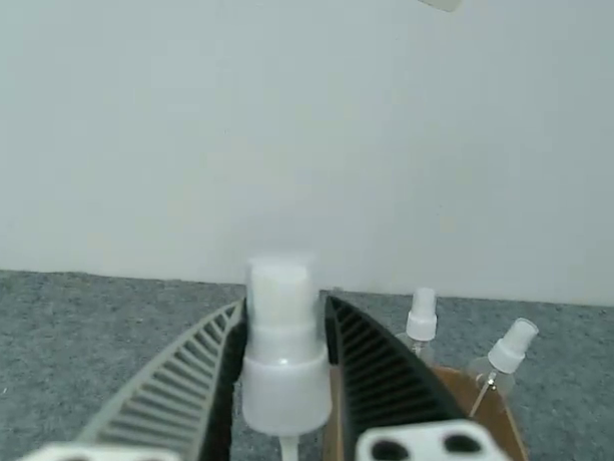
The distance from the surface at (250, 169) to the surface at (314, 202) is 0.083 m.
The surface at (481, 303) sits 0.630 m from the camera.
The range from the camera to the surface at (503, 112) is 0.499 m.
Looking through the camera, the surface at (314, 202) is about 0.516 m away.
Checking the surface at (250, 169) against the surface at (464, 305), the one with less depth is the surface at (250, 169).
